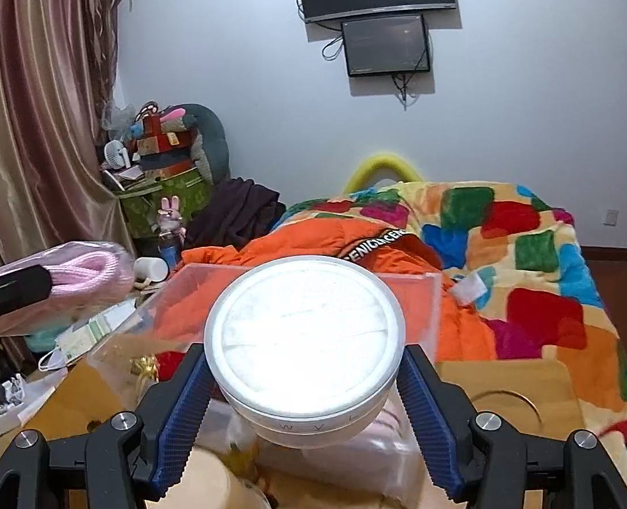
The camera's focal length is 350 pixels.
In terms of depth, which comes first from the camera: pixel (x=133, y=151) or pixel (x=295, y=324)? -> Pixel (x=295, y=324)
How far does pixel (x=429, y=156) lie from the point of view of this shot? -> 1.63 m
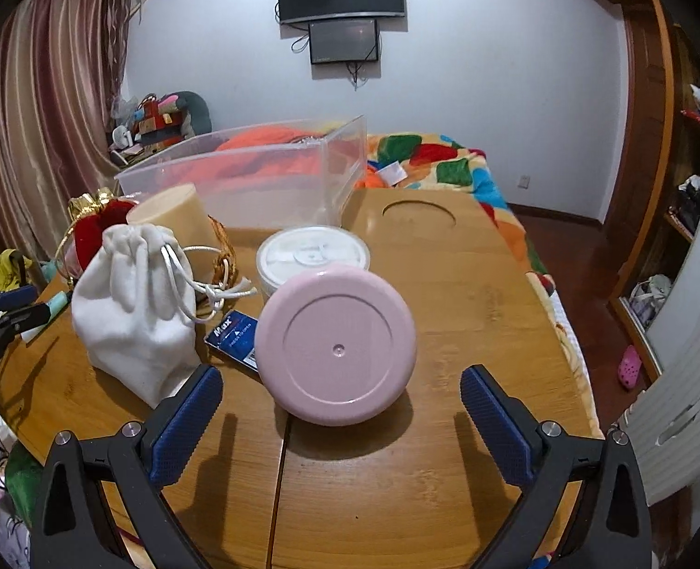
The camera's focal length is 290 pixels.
In terms of depth, which comes first from the camera: pixel (x=389, y=462) or pixel (x=422, y=305)? -> Pixel (x=389, y=462)
How far does pixel (x=384, y=95) lie from the point of view of this shot? -> 1.43 m
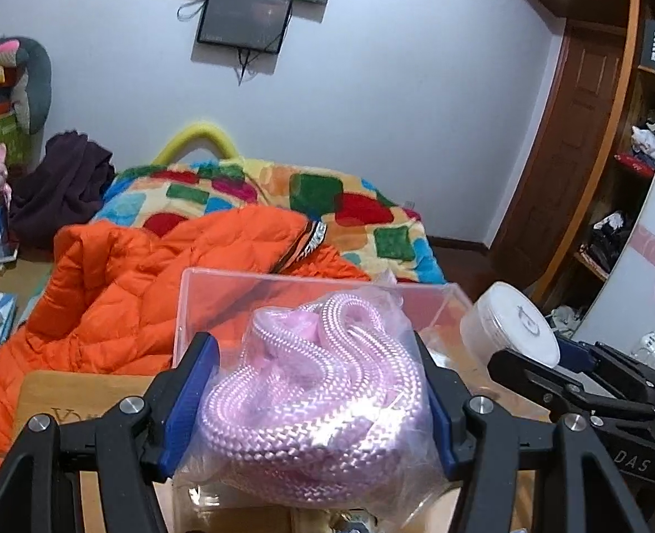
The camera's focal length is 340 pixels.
In terms of depth, which comes first from the camera: pixel (x=167, y=162) or pixel (x=57, y=380)? -> Pixel (x=57, y=380)
How far does pixel (x=524, y=29) lie from the point of view of this shot? -> 1.58 m
